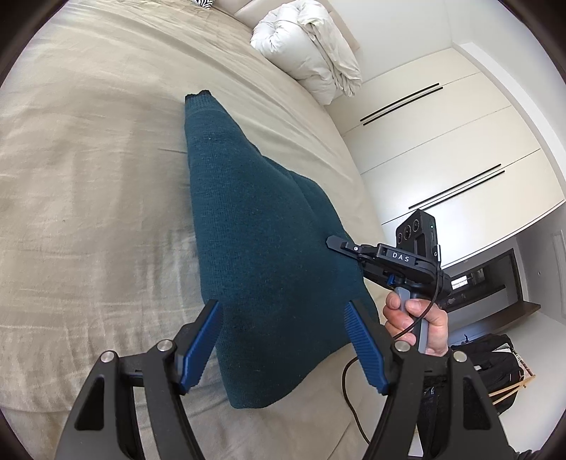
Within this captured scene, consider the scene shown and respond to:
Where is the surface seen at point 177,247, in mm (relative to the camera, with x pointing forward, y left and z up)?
(150, 81, -2)

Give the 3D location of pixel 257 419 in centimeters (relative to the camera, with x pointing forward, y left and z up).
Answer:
(13.6, 2.2, -14.5)

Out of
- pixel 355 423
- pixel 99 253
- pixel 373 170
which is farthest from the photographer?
pixel 373 170

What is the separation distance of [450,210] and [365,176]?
74.8cm

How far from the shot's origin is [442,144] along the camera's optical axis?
1.222 m

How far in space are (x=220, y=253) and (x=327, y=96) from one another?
1.273 meters

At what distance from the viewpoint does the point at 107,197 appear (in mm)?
112

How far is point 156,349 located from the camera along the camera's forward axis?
6.7 cm

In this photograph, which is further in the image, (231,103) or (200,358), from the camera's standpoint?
(231,103)

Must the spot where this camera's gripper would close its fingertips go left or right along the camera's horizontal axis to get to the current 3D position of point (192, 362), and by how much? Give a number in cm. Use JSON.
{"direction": "left", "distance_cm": 3.5}

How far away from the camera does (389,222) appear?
150.9 centimetres

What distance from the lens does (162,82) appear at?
0.186m

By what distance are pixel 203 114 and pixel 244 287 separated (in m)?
0.180

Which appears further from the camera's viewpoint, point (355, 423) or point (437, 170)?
point (437, 170)

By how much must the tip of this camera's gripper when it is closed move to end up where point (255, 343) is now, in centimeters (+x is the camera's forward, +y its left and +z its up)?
(1.2, 2.0, -3.5)

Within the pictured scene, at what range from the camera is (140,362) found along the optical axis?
6.2 cm

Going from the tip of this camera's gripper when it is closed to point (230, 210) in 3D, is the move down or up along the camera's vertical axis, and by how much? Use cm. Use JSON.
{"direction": "up", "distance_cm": 6.1}

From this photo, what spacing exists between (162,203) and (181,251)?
4.2 centimetres

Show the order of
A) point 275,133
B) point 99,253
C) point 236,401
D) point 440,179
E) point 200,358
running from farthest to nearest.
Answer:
point 440,179, point 275,133, point 236,401, point 99,253, point 200,358

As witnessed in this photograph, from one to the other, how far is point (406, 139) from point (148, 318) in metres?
1.914

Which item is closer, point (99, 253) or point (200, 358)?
point (200, 358)

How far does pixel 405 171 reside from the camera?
1423 mm

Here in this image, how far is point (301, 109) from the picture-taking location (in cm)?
68.3

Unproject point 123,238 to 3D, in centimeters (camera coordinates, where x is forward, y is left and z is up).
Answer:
(11.7, 10.7, 0.5)

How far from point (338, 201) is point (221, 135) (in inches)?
15.89

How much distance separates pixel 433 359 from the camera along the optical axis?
2.49 inches

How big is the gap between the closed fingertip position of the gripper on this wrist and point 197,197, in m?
0.101
